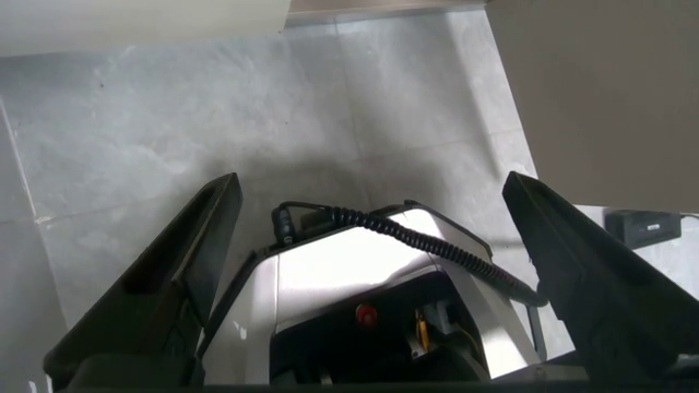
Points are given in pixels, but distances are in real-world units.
- the spot at pixel (341, 270) to the spot at pixel (341, 312) dist: 5.7 cm.
- the spot at pixel (412, 222) to the spot at pixel (401, 260) dist: 5.4 cm.
- the spot at pixel (314, 76) to the spot at pixel (167, 21) dist: 29.5 cm.
- range to the spot at pixel (430, 132): 74.0 cm.
- measured depth of the spot at pixel (401, 260): 47.5 cm.
